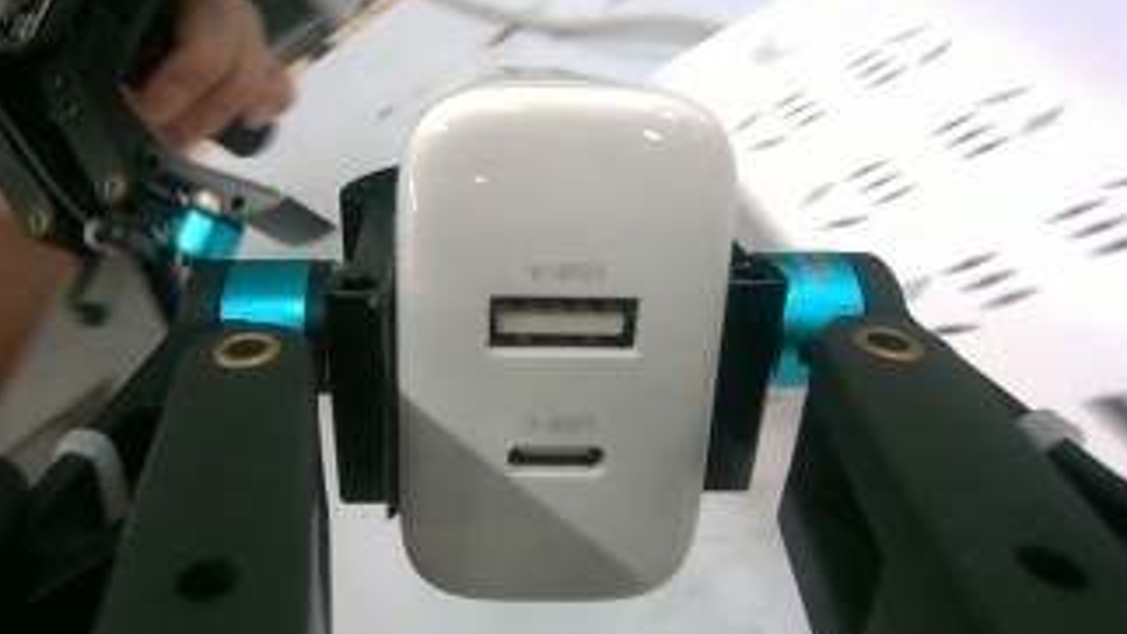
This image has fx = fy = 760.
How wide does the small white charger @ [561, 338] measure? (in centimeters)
3 cm.
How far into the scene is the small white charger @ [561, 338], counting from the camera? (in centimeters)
8 cm.
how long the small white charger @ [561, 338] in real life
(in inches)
2 in.
